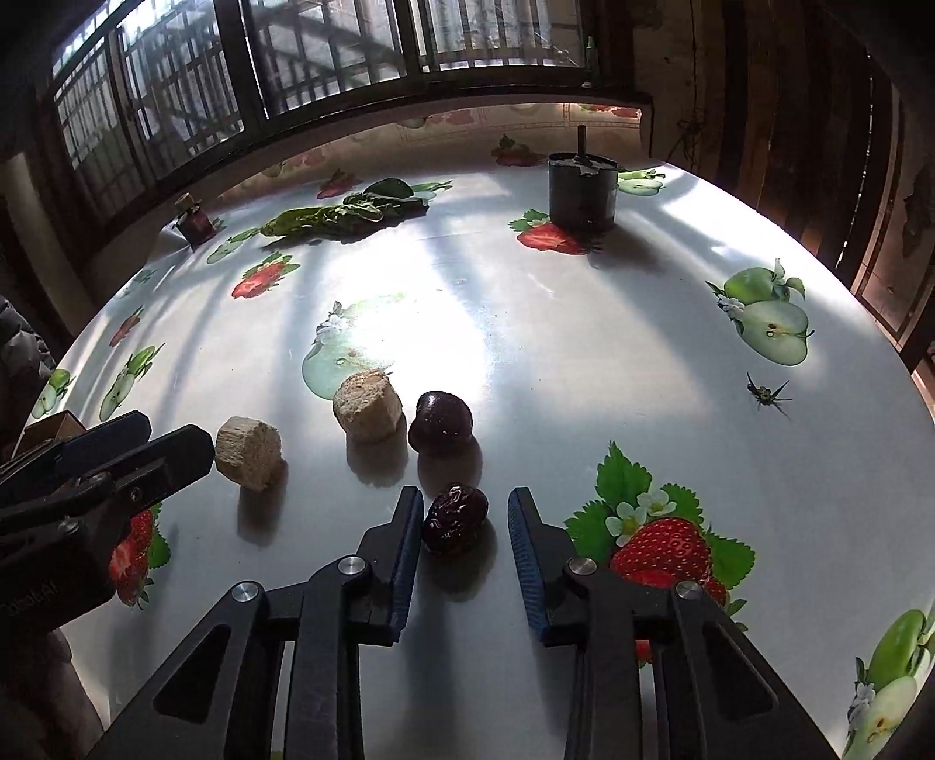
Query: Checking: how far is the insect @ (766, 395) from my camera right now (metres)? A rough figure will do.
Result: approx. 0.14 metres
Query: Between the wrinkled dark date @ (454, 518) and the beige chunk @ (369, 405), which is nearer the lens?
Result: the wrinkled dark date
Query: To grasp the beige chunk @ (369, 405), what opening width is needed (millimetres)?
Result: approx. 28 millimetres
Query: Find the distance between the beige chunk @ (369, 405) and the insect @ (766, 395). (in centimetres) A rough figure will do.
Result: approx. 20 centimetres
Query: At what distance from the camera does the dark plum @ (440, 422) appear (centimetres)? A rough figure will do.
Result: approx. 13 centimetres
